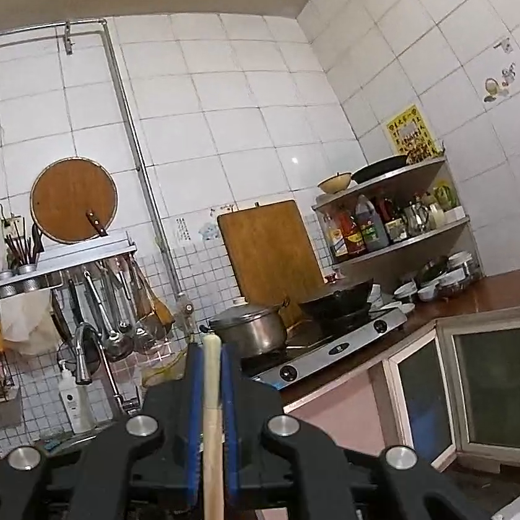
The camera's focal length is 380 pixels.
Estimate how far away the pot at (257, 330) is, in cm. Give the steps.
Real size: about 25.0 cm
Edge pixels: (210, 328), (285, 328)
Size in pixels = 285 - 210 = 75 px
Depth = focal length * real size / size in pixels = 380 * 25.0 / 75 = 126.7 cm
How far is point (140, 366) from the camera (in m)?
1.408
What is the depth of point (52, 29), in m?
1.638
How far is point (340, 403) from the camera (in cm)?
112.2
